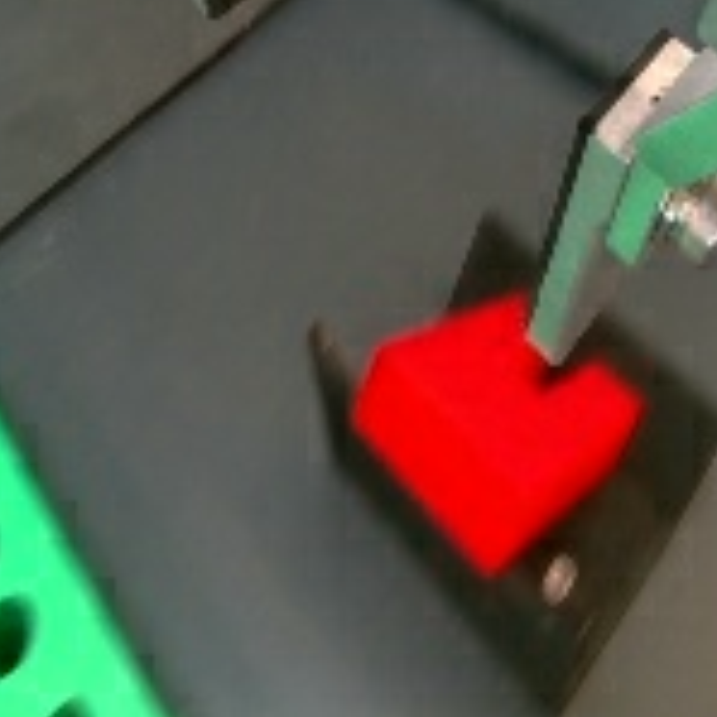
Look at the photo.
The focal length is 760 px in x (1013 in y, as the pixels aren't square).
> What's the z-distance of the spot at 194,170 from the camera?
421 millimetres
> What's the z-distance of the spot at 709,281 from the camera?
359 millimetres
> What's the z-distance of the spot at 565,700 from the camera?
271 millimetres
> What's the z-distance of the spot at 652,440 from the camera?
306 millimetres
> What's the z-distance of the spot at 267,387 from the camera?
357 millimetres
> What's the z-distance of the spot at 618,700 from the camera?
287 millimetres
